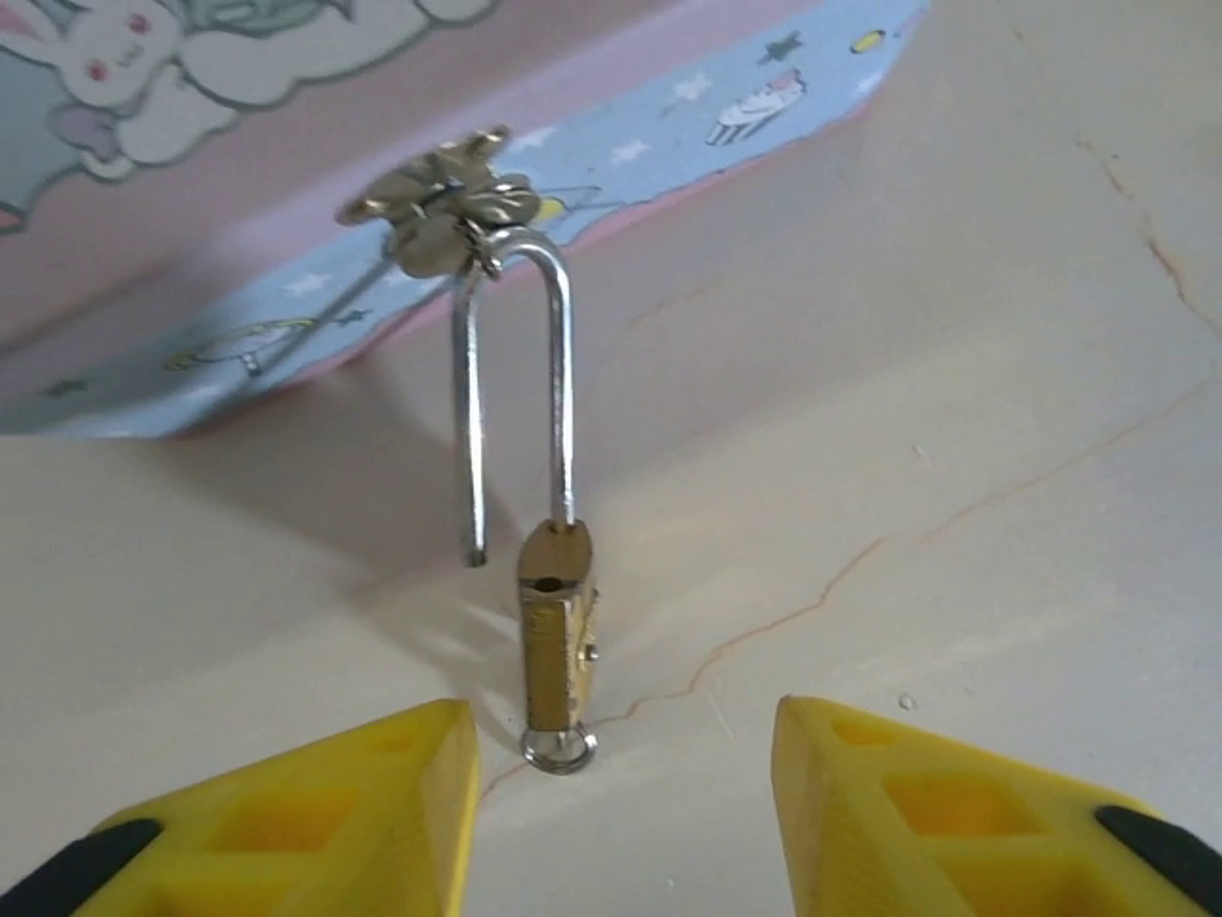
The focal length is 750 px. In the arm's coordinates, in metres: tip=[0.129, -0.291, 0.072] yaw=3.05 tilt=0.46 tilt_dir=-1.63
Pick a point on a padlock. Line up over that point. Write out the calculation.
Padlock: at (558, 637)
Where the gripper would land: (627, 631)
Error right in the picture ~ -0.012 m
Error up in the picture ~ 0.005 m
Picture right, in the arm's axes = (cos(yaw), sin(yaw)) = (cos(3.05), sin(3.05)) = (-0.996, 0.091)
Picture up, in the arm's axes = (-sin(yaw), cos(yaw)) = (-0.091, -0.996)
Move = error right * picture right + error up * picture up = -0.012 * (-0.996, 0.091) + 0.005 * (-0.091, -0.996) = (0.011, -0.006) m
Goal = tip + move = (0.129, -0.291) + (0.011, -0.006) = (0.140, -0.297) m
Length of the move = sqrt(0.011**2 + (-0.006)**2) = 0.013 m
Lined up before the move (within 0.02 m)? 0.013 < 0.02, so yes
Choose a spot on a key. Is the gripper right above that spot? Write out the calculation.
Key: at (558, 749)
Where the gripper would land: (627, 631)
Error right in the picture ~ -0.014 m
Error up in the picture ~ -0.024 m
Picture right, in the arm's axes = (cos(yaw), sin(yaw)) = (cos(3.05), sin(3.05)) = (-0.996, 0.091)
Picture up, in the arm's axes = (-sin(yaw), cos(yaw)) = (-0.091, -0.996)
Move = error right * picture right + error up * picture up = -0.014 * (-0.996, 0.091) + (-0.024) * (-0.091, -0.996) = (0.016, 0.023) m
Goal = tip + move = (0.129, -0.291) + (0.016, 0.023) = (0.145, -0.268) m
Length of the move = sqrt(0.016**2 + 0.023**2) = 0.028 m
Lined up (within 0.02 m)? 0.028 >= 0.02, so no
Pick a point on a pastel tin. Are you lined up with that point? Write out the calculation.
Pastel tin: at (631, 115)
Where the gripper would land: (627, 631)
Error right in the picture ~ 0.002 m
Error up in the picture ~ 0.081 m
Picture right, in the arm's axes = (cos(yaw), sin(yaw)) = (cos(3.05), sin(3.05)) = (-0.996, 0.091)
Picture up, in the arm's axes = (-sin(yaw), cos(yaw)) = (-0.091, -0.996)
Move = error right * picture right + error up * picture up = 0.002 * (-0.996, 0.091) + 0.081 * (-0.091, -0.996) = (-0.009, -0.080) m
Goal = tip + move = (0.129, -0.291) + (-0.009, -0.080) = (0.120, -0.371) m
Length of the move = sqrt((-0.009)**2 + (-0.080)**2) = 0.081 m
Lined up (within 0.02 m)? 0.081 >= 0.02, so no
